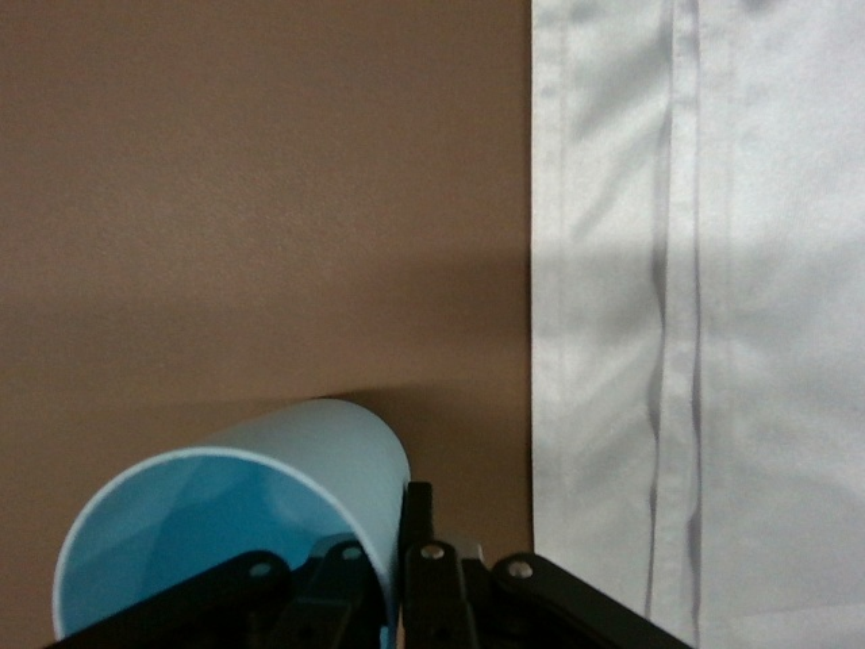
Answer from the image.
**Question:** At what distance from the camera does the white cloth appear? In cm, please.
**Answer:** 17.1

